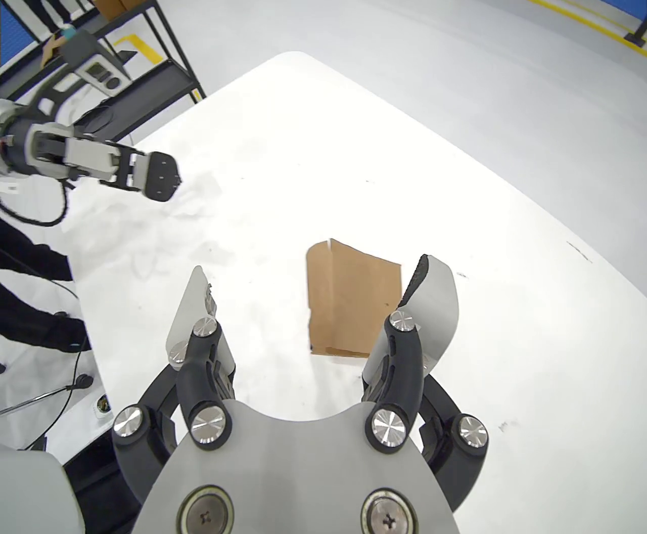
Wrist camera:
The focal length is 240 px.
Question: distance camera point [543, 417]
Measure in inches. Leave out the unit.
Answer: 8.5

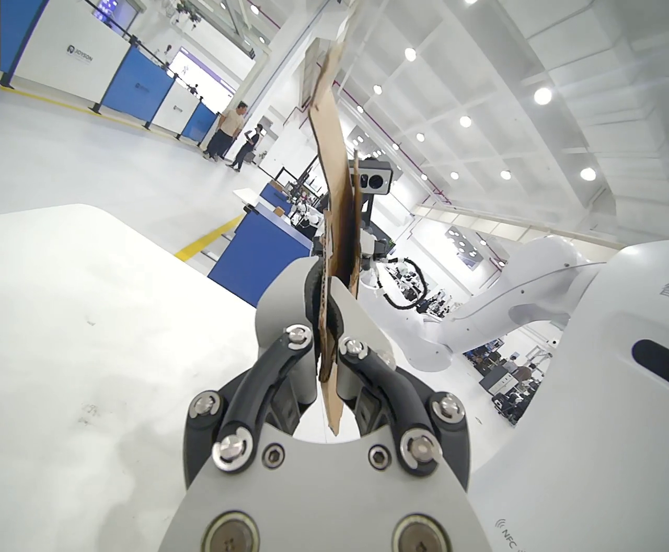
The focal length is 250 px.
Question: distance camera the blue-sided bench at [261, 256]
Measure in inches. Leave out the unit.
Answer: 44.5

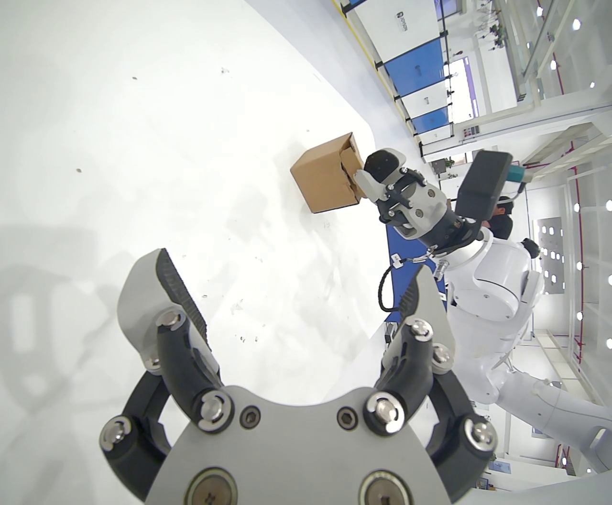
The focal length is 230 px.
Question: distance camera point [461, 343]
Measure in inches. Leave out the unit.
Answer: 13.1

